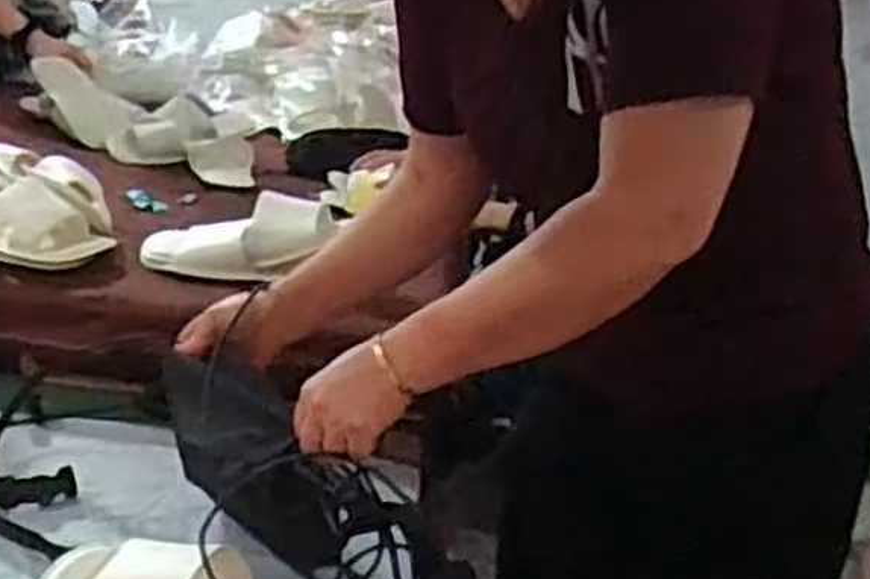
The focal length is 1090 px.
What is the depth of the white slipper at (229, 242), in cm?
128.8
